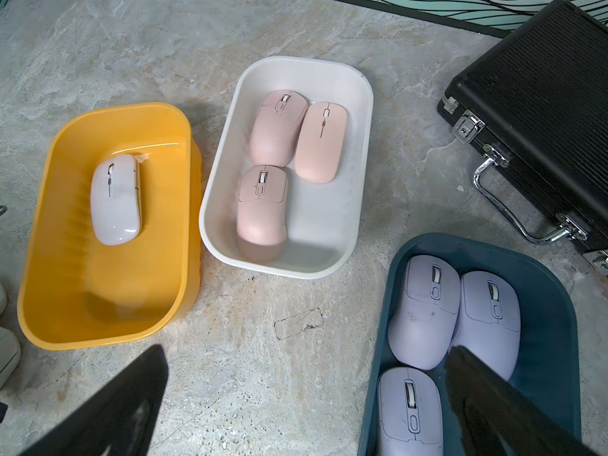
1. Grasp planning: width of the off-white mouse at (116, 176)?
60 mm
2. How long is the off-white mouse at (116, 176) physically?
111 mm
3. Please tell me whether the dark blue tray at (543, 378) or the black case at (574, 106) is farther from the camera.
The black case
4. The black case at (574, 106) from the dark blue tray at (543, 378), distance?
279 mm
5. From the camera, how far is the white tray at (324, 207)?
360 mm
